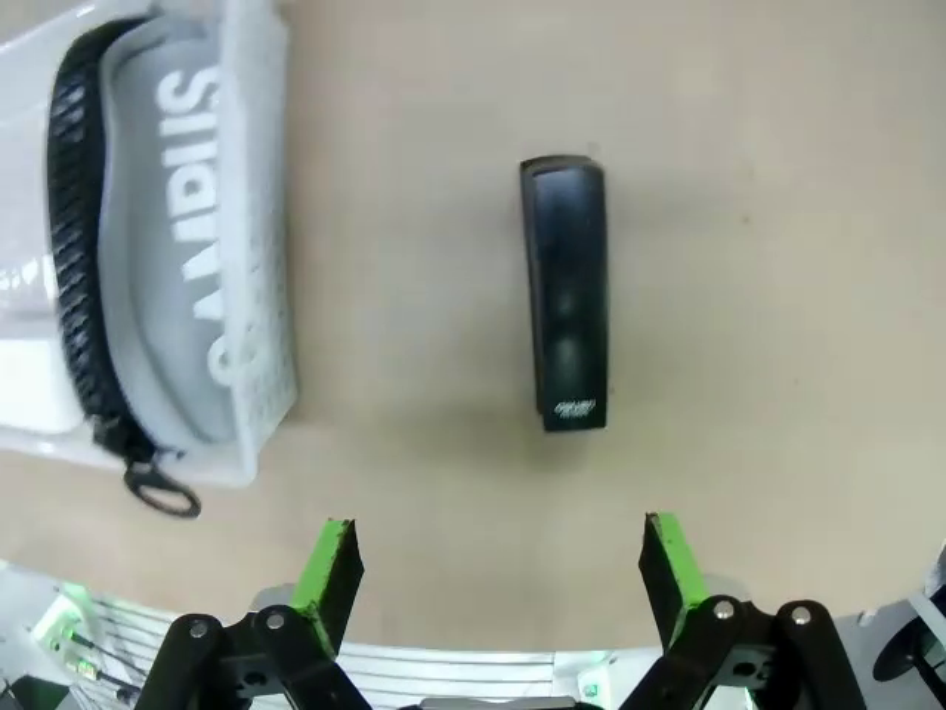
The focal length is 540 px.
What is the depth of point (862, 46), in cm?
19.5
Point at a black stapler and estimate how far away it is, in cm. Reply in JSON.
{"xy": [563, 296], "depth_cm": 20.1}
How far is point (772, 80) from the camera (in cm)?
20.8
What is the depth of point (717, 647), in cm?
9.3
